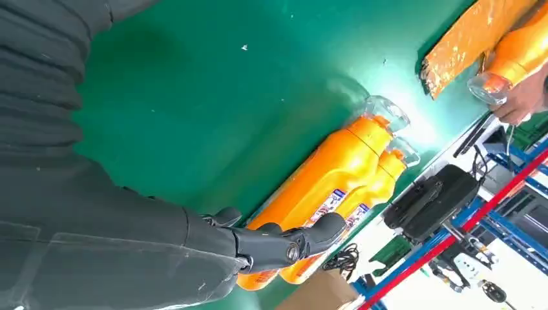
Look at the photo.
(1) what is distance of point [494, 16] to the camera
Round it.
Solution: In camera coordinates, point [494, 16] has a depth of 15 inches.
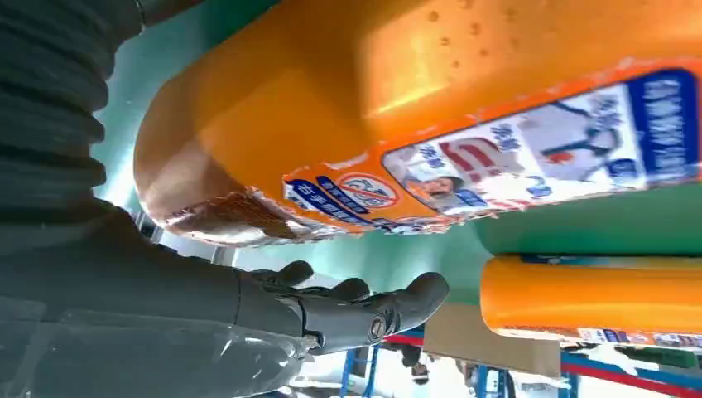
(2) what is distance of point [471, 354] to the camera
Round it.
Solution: In camera coordinates, point [471, 354] has a depth of 27 inches.
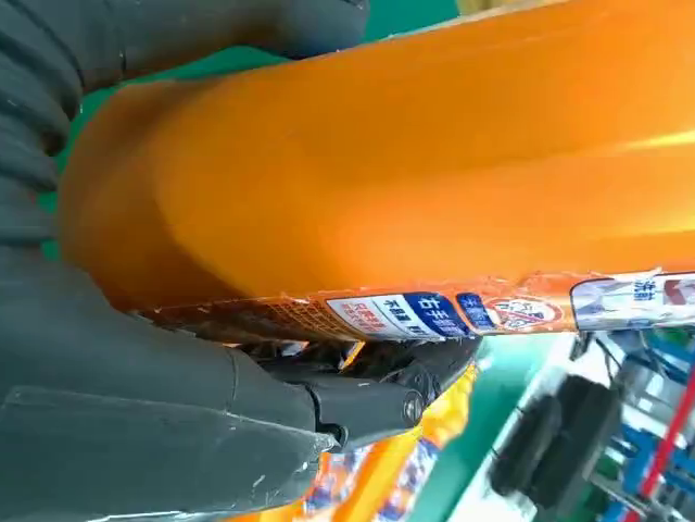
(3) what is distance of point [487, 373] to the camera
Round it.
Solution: In camera coordinates, point [487, 373] has a depth of 25 inches.
